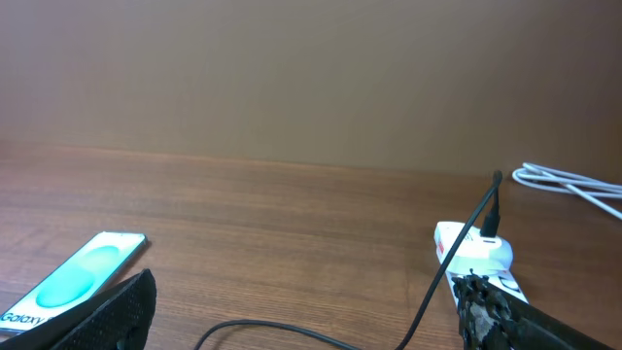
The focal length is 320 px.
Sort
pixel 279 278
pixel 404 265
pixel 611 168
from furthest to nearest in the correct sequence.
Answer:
pixel 611 168, pixel 404 265, pixel 279 278

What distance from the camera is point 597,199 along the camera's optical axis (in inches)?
19.79

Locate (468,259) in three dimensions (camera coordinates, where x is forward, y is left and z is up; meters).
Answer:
(0.319, -0.164, -0.087)

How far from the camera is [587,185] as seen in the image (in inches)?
21.46

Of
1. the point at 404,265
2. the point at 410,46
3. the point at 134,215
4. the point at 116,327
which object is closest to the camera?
the point at 116,327

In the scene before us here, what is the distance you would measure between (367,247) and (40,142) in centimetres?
77.2

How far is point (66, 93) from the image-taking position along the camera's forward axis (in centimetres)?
65.2

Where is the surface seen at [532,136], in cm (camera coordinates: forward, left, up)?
(56.5, -40.5, 6.8)

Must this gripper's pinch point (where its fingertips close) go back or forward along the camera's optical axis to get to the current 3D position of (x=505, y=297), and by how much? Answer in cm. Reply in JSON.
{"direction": "back", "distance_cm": 1.9}

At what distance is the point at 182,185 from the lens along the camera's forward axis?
549 mm

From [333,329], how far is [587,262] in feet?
1.120

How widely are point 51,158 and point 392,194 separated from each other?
0.676 meters

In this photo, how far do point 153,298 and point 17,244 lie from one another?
0.441m

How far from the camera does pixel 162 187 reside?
54.0cm

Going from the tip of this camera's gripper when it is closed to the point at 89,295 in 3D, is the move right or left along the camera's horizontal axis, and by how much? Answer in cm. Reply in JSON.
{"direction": "left", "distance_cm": 21.9}

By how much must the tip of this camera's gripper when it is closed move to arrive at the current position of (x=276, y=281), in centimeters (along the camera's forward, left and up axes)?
(25.5, 3.5, -8.4)

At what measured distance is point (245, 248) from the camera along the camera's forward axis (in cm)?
40.0

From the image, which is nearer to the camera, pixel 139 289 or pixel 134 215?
pixel 139 289

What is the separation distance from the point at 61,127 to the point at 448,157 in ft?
2.690

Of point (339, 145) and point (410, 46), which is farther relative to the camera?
point (339, 145)

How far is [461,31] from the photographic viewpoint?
50.8 centimetres

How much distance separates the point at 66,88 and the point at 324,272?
2.160ft

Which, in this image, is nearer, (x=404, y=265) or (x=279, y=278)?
(x=279, y=278)

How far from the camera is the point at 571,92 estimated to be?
525 mm

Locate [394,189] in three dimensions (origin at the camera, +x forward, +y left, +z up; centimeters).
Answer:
(55.3, -15.1, -2.6)

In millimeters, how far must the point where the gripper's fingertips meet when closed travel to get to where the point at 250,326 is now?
236

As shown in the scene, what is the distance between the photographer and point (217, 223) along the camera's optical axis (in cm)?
44.8
